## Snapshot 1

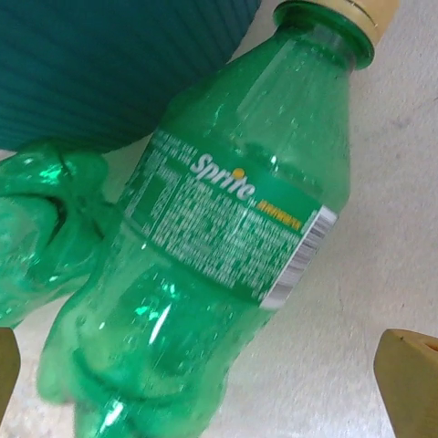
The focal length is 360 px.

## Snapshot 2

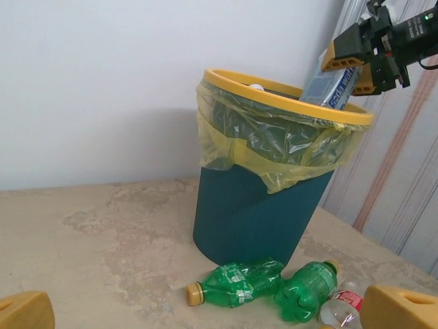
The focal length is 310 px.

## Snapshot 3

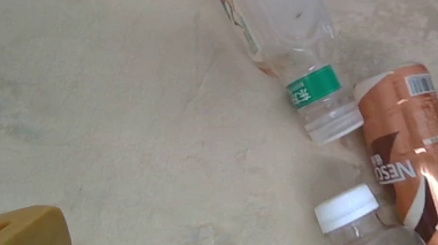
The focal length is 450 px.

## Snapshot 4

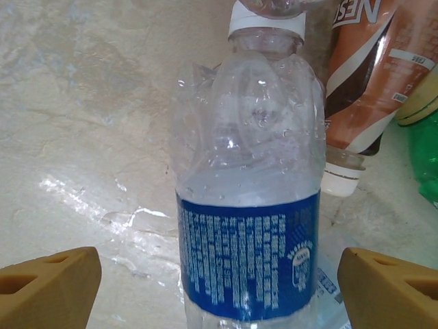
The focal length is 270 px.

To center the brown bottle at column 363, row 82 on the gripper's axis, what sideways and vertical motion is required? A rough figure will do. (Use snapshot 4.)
Right by 0.07 m / up by 0.05 m.
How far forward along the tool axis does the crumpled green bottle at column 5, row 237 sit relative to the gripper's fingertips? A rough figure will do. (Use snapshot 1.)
0.04 m.
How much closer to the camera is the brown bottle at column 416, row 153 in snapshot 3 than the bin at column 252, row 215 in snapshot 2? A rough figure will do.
0.18 m.
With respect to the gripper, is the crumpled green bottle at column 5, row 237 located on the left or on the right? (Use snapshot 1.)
Left.
